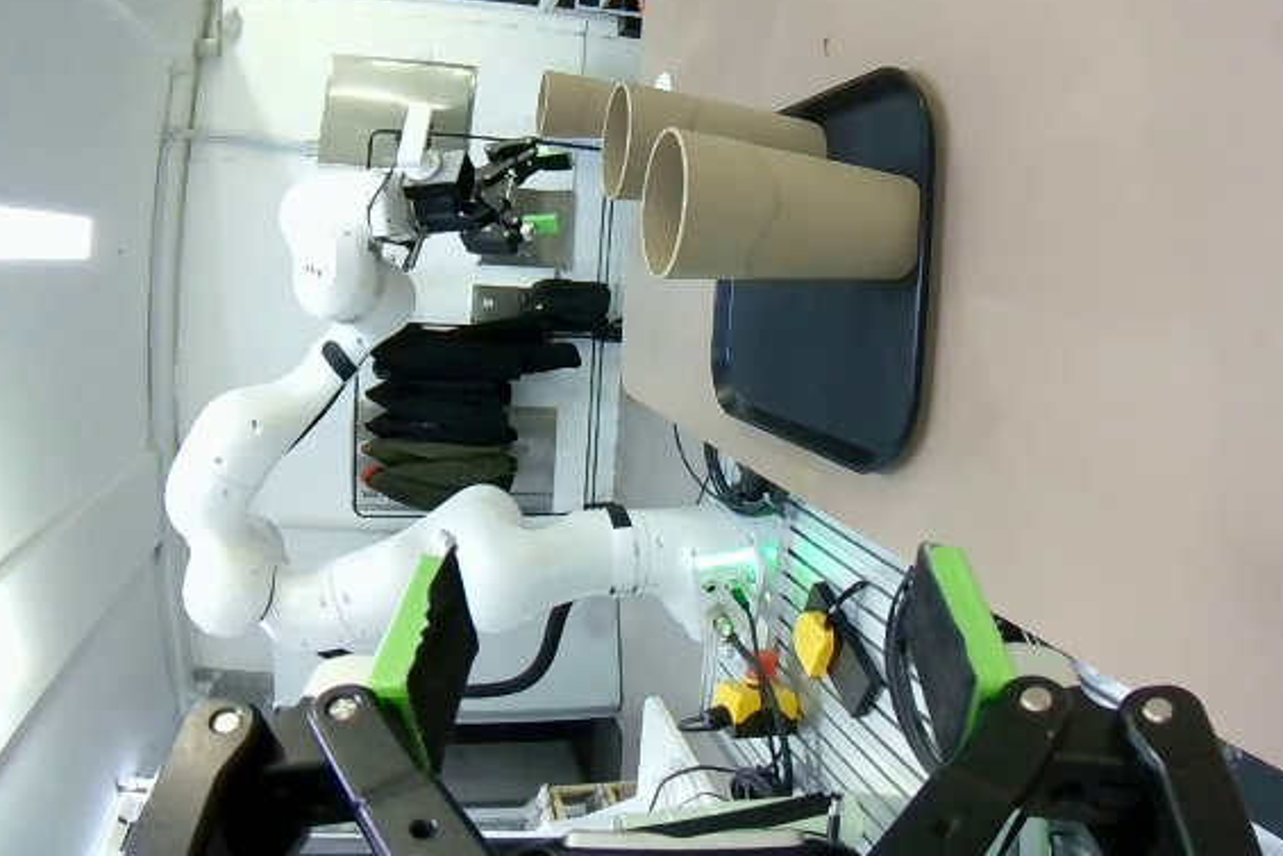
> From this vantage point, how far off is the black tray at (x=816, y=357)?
Maybe 61.4cm.
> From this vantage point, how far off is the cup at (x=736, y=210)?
Maybe 43.2cm.
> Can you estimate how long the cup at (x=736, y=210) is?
16.8cm end to end.
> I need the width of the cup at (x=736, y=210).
Maybe 7.2cm.
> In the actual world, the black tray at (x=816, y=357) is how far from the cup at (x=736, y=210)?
roughly 21.4cm
